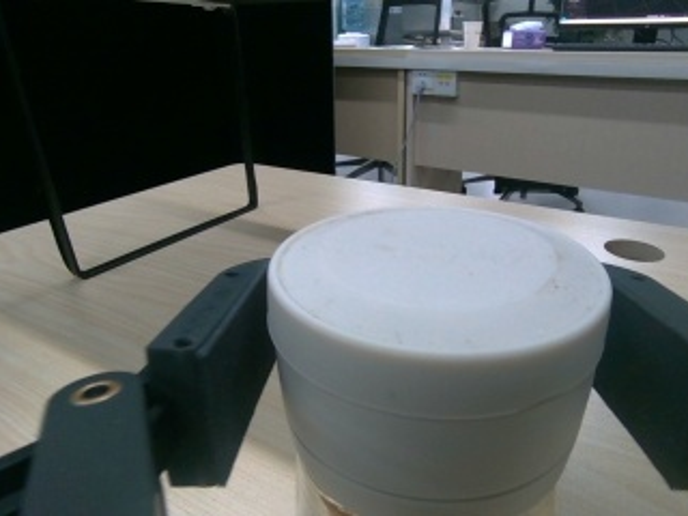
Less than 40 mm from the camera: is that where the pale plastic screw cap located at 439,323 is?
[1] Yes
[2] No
[2] No
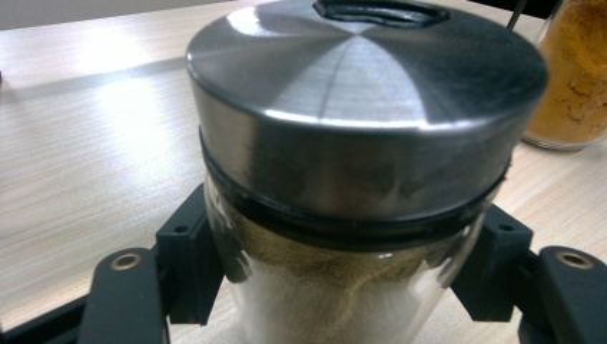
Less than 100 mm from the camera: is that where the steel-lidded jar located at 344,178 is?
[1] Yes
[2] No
[1] Yes
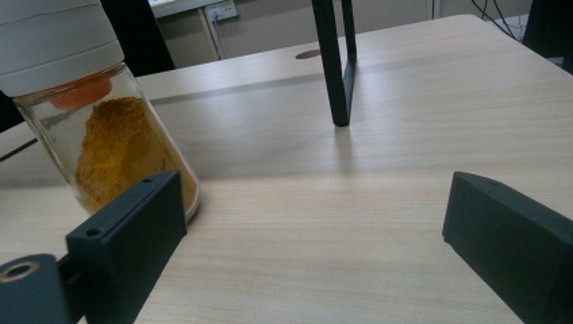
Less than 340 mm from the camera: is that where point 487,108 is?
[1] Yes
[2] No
[1] Yes
